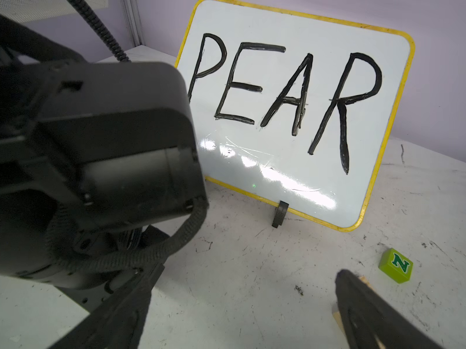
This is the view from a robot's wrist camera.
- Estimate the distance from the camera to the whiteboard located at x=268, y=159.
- 30.1 cm
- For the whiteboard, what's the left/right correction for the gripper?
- right by 4.0 cm
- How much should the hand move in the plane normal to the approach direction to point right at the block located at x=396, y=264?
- right by 20.9 cm and down by 13.7 cm
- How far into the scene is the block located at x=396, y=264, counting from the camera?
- 26.4 cm
